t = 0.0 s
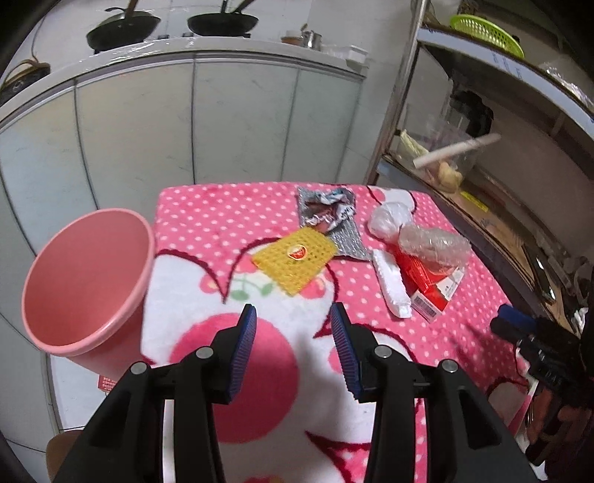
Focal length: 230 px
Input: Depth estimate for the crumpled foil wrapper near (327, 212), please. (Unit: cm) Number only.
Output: 26.5
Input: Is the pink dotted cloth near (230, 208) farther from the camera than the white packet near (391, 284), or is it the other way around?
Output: pink dotted cloth
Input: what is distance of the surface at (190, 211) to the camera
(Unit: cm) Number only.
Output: 28.1
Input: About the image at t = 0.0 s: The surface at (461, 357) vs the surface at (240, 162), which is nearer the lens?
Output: surface at (461, 357)
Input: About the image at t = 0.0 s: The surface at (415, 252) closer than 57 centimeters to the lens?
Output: Yep
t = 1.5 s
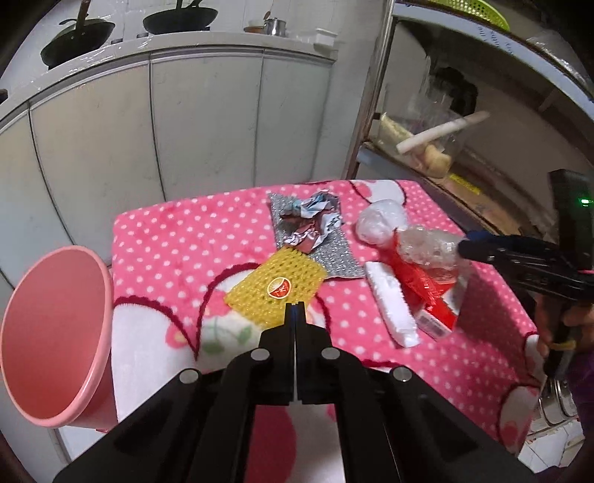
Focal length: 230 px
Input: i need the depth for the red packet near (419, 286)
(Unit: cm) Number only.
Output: 19.7
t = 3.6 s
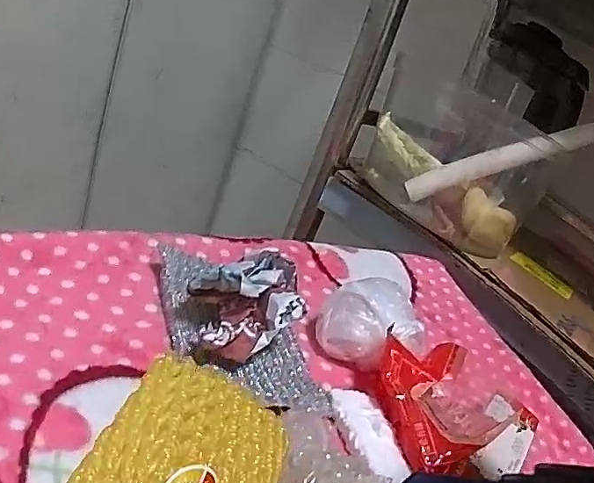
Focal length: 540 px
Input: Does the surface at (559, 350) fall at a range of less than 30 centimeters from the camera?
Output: Nope
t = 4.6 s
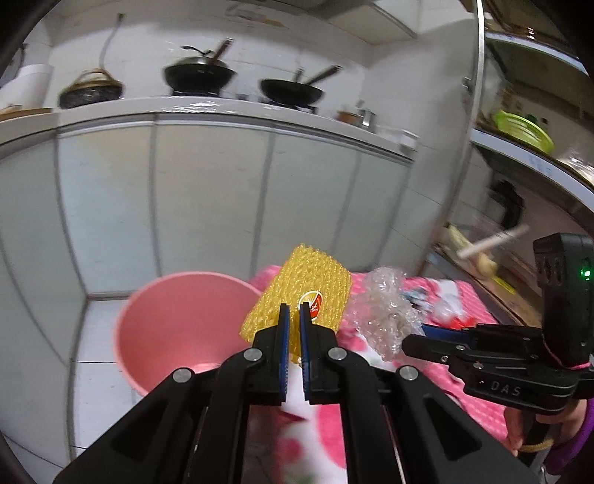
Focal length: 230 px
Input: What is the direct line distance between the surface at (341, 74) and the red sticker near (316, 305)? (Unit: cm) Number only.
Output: 157.5
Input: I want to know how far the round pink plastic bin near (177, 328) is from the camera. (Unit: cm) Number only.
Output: 35.0
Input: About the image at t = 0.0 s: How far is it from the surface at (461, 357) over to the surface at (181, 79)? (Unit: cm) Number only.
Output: 89.5
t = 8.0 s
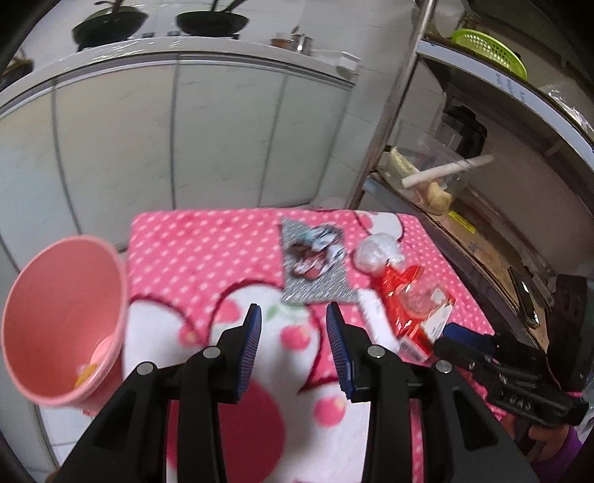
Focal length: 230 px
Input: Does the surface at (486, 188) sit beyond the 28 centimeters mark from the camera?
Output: Yep
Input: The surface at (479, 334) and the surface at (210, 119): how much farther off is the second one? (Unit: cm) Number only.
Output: 47.4
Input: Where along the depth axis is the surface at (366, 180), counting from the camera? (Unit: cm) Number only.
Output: 54.6
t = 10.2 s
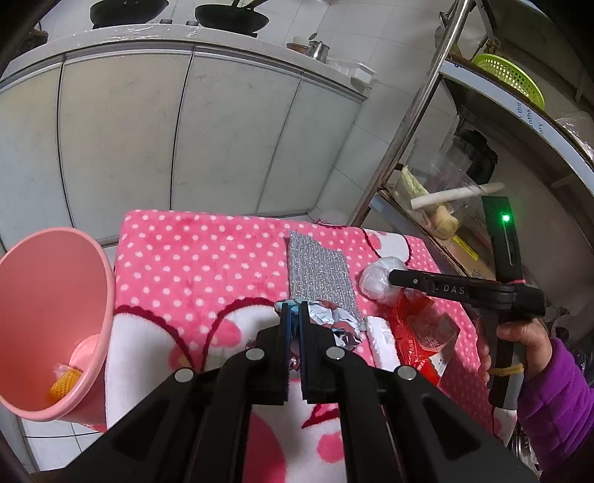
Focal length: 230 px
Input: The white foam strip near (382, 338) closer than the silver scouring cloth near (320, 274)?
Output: Yep
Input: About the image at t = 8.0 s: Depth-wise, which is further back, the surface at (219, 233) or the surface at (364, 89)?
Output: surface at (364, 89)
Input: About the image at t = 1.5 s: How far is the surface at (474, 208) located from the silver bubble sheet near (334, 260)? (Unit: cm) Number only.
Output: 35.1
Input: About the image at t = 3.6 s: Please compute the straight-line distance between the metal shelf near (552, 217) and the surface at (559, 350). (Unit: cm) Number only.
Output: 44.2
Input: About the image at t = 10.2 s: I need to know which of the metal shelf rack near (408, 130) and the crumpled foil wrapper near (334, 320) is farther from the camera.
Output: metal shelf rack
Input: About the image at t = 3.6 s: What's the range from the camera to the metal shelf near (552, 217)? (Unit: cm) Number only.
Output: 86.5
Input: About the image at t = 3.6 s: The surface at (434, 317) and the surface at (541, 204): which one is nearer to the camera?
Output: surface at (434, 317)
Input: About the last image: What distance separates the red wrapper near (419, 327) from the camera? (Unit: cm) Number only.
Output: 23.4
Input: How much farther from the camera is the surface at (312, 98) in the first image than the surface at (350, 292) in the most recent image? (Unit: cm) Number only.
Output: 53.2
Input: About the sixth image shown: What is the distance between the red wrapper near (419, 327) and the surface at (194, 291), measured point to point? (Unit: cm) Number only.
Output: 25.1
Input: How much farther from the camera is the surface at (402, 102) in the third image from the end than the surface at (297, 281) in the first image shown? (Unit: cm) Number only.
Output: 78.2
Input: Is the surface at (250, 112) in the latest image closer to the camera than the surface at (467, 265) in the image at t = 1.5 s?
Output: Nope
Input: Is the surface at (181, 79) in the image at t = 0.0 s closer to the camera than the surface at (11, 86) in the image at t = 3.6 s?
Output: Yep
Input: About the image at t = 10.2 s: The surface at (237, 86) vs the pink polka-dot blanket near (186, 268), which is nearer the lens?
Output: pink polka-dot blanket near (186, 268)
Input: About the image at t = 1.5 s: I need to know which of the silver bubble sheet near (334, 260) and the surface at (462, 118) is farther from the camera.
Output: surface at (462, 118)
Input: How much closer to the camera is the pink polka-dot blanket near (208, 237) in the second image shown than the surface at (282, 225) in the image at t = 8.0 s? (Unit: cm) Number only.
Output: 6.7
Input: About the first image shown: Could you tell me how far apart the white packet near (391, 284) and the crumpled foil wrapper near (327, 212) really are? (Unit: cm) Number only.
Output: 11.3
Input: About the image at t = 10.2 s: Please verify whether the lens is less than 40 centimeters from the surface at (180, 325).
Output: Yep
